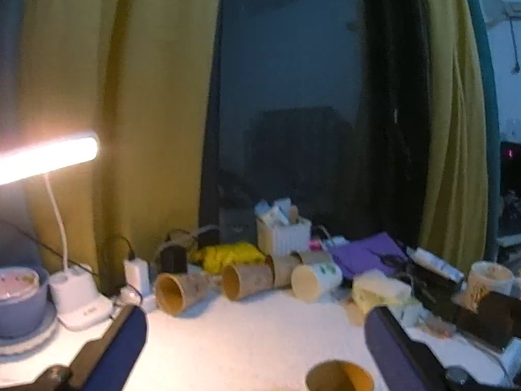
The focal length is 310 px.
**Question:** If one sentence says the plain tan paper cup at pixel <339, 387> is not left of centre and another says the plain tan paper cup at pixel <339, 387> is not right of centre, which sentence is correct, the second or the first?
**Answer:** The first

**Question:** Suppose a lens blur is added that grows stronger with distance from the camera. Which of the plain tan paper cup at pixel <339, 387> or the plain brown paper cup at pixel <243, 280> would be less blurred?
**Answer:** The plain tan paper cup

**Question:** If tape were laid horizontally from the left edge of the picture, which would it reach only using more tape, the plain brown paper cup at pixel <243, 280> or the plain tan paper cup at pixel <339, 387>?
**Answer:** The plain tan paper cup

